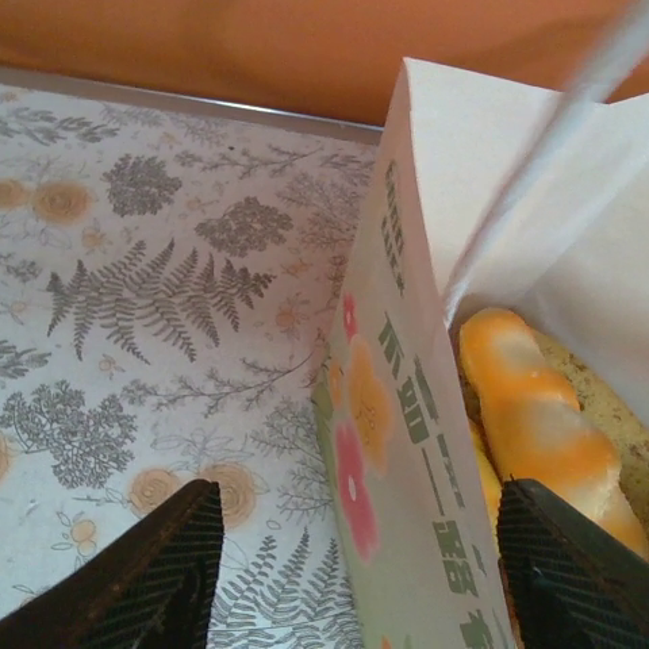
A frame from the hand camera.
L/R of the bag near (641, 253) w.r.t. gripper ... right
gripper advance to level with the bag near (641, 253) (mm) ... 131
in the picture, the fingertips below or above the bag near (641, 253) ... below
